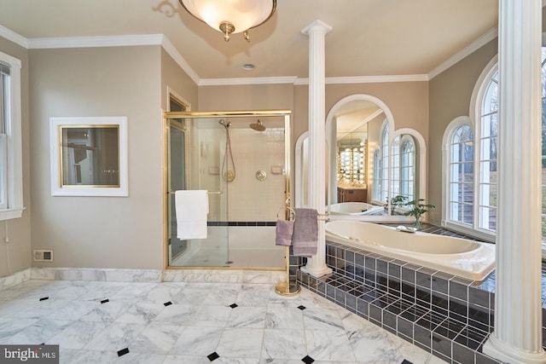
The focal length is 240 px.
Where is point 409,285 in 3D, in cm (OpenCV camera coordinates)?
(105, 80, 186)

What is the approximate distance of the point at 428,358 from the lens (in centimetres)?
148

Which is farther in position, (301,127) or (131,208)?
(301,127)

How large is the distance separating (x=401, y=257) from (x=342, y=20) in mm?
2195

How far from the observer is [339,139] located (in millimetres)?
3488

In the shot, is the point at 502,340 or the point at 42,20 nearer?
the point at 502,340

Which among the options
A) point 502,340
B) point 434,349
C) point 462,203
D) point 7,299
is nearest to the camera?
point 502,340

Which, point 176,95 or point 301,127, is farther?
point 301,127

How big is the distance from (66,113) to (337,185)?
338 centimetres

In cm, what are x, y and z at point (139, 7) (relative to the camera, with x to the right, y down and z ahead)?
(-117, -153, 210)

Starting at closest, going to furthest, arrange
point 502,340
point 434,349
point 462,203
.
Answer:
point 502,340 < point 434,349 < point 462,203

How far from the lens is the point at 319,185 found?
2271 mm

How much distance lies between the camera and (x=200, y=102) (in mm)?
3707

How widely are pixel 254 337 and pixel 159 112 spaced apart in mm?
2321

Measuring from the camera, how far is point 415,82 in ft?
11.5

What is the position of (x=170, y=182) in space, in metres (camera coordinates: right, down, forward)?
(-1.16, 0.00, 2.71)

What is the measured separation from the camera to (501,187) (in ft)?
3.96

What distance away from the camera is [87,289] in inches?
95.7

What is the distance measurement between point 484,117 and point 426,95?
3.27ft

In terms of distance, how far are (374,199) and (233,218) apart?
6.78 feet

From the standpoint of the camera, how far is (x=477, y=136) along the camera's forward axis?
2.73 metres

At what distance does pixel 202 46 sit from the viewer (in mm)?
2699

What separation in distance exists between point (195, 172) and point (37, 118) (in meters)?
1.73
